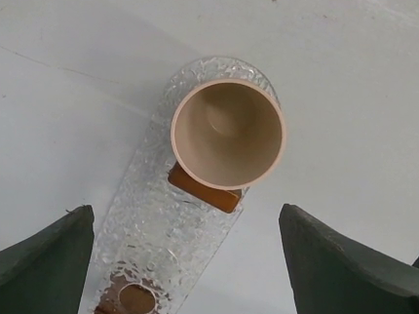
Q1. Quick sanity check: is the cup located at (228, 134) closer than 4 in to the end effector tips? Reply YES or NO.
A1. NO.

